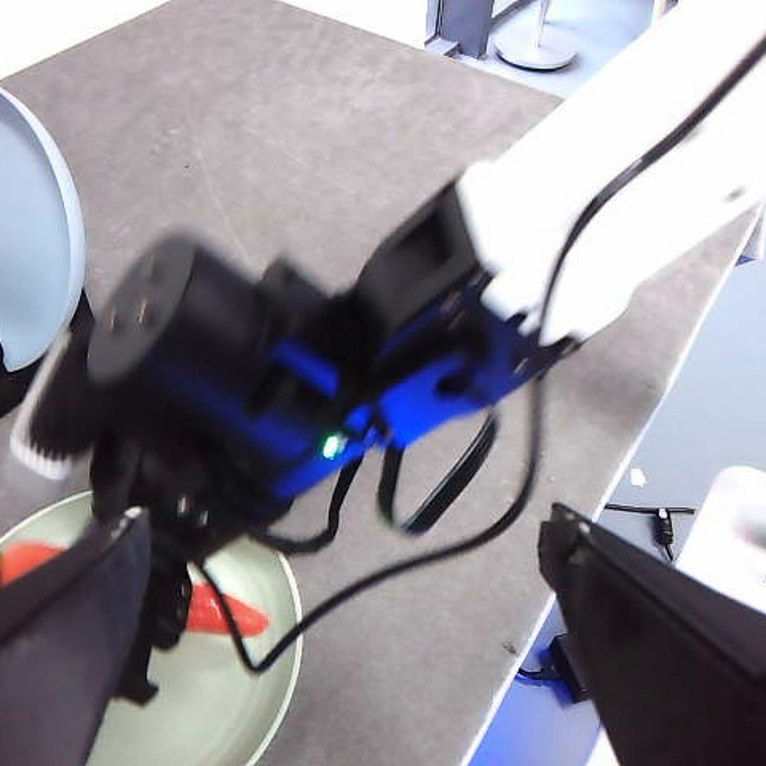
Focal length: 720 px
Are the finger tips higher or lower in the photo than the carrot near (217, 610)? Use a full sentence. In the photo, the finger tips appear higher than the carrot near (217, 610).
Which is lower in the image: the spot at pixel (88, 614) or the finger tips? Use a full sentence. In the image, the spot at pixel (88, 614) appears lower than the finger tips.
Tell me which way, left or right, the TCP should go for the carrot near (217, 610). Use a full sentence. From the hand's current position, the carrot near (217, 610) is to the left.
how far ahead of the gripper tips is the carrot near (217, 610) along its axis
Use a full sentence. Along the gripper's pointing direction, the carrot near (217, 610) lies ahead of the fingertips by 0.210m.
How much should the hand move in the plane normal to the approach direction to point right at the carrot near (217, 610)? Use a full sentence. In the gripper frame, pointing the fingers straight at the carrot near (217, 610) calls for a shift of 0.070m to the left and 0.180m down.
